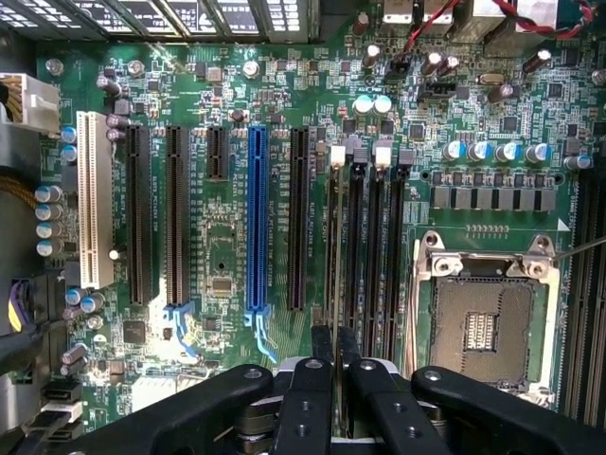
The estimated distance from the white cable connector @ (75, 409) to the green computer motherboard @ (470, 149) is 24.2 cm.
